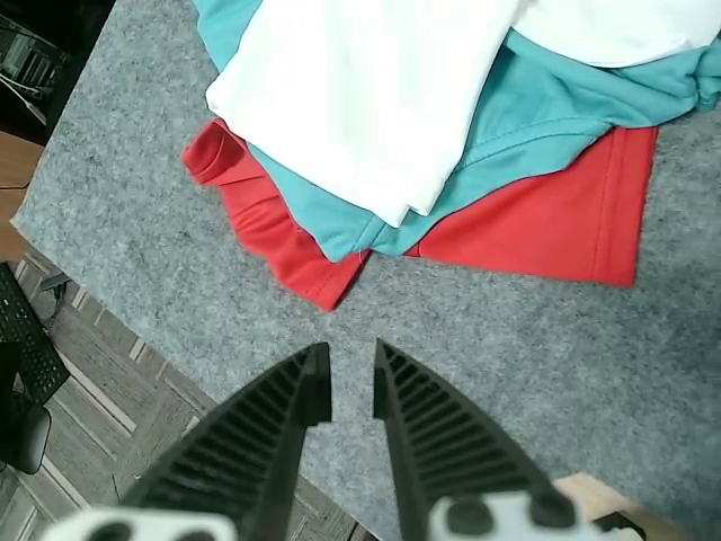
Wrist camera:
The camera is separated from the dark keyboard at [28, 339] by 125.0cm.
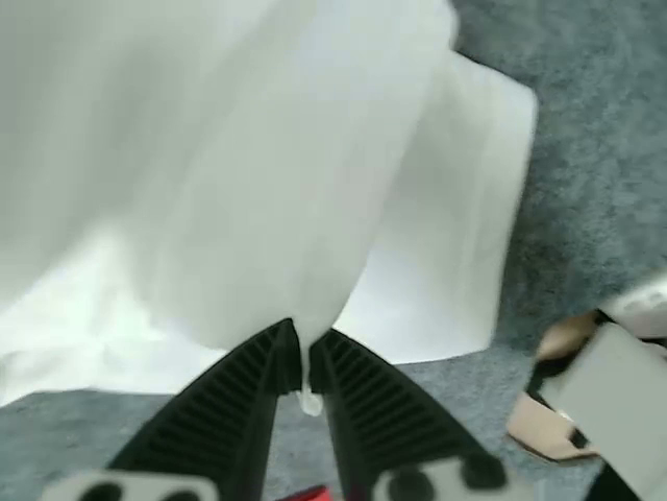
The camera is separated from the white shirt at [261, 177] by 13.6cm.
